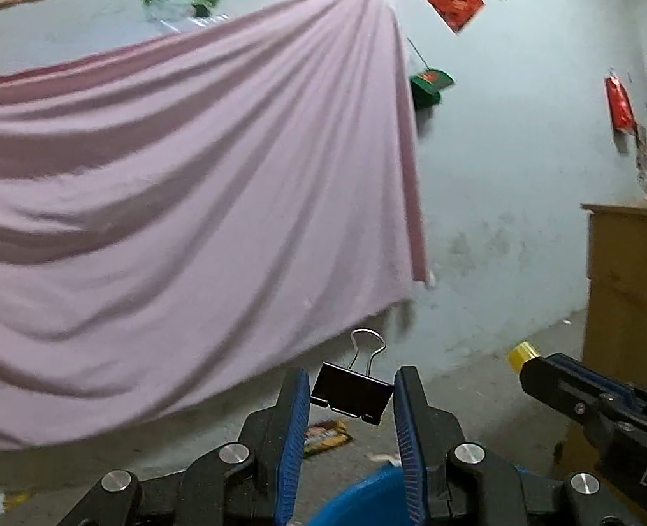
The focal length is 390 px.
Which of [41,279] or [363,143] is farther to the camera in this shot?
[363,143]

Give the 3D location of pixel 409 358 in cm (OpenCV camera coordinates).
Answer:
(30.5, 34.0, 134.5)

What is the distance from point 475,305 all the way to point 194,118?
1211 mm

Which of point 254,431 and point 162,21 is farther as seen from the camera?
point 162,21

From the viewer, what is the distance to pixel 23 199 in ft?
2.40

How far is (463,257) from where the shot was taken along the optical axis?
1.41 metres

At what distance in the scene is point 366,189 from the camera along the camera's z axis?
111.9 cm

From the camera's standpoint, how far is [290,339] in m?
1.04

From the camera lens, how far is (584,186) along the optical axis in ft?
5.87

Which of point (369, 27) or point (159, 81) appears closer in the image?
point (159, 81)

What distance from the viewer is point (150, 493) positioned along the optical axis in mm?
65

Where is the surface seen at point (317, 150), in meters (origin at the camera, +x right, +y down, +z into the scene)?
(-0.020, -0.313, 1.057)

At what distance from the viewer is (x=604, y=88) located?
1.90 meters

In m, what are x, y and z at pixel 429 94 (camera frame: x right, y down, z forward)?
(0.338, -0.552, 1.156)

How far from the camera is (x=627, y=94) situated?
2.05 meters

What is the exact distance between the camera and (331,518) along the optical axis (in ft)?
0.99

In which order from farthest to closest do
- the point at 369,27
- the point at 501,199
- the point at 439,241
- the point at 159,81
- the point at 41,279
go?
the point at 501,199
the point at 439,241
the point at 369,27
the point at 159,81
the point at 41,279

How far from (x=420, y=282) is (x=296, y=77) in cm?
77.4

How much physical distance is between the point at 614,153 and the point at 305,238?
7.349ft

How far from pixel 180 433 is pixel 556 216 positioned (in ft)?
6.06

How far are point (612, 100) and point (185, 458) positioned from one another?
9.801ft

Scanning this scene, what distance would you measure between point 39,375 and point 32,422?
13.0 cm

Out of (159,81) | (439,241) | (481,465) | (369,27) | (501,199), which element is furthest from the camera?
(501,199)
